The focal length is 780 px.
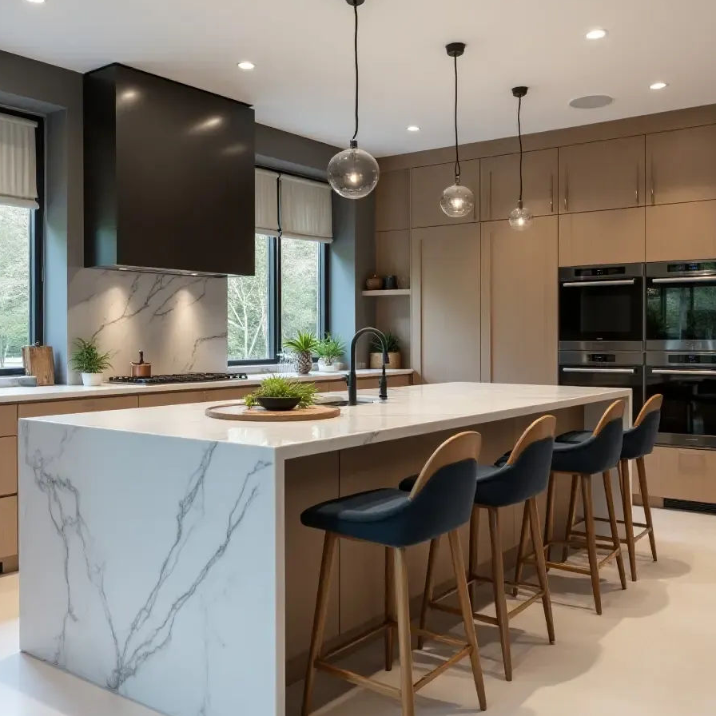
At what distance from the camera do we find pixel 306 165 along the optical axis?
603 cm

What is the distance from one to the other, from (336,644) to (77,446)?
1.16m

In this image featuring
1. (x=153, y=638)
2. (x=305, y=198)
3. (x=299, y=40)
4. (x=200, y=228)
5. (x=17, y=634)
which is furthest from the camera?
(x=305, y=198)

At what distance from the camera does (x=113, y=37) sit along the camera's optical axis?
394 centimetres

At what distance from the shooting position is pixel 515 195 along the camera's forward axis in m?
5.91

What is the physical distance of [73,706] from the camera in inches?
94.7

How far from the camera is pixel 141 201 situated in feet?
14.6

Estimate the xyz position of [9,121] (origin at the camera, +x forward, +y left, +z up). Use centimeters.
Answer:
(439, 198, 134)

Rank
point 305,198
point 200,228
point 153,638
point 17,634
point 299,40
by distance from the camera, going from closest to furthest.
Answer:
1. point 153,638
2. point 17,634
3. point 299,40
4. point 200,228
5. point 305,198

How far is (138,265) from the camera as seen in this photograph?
14.6 feet

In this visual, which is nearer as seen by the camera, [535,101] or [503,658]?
[503,658]

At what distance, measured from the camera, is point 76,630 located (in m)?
2.64

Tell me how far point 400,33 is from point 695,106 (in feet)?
7.62

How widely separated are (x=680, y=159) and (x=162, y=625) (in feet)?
14.6

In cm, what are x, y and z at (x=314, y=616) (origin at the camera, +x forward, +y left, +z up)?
(243, 14, -81)

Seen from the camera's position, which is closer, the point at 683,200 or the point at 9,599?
the point at 9,599

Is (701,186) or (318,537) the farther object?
(701,186)

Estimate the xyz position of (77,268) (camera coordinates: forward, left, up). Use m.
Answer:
(4.53, 1.64, 0.53)

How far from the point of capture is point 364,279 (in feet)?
22.0

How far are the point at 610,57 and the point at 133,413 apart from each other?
10.4ft

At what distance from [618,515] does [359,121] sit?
127 inches

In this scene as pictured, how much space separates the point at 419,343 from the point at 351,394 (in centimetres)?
322

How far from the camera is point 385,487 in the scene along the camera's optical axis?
10.0 feet
